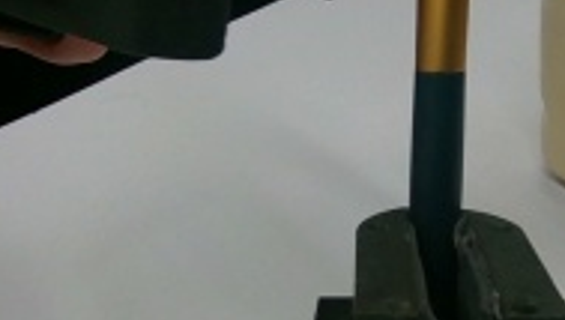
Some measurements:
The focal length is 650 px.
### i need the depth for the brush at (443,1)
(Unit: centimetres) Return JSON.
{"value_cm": 7.7}

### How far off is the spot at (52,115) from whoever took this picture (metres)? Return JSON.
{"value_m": 0.469}

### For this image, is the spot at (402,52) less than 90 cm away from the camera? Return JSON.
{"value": true}

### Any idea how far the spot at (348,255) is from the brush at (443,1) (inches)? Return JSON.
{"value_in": 8.7}

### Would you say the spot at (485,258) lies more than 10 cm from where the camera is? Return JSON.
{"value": false}

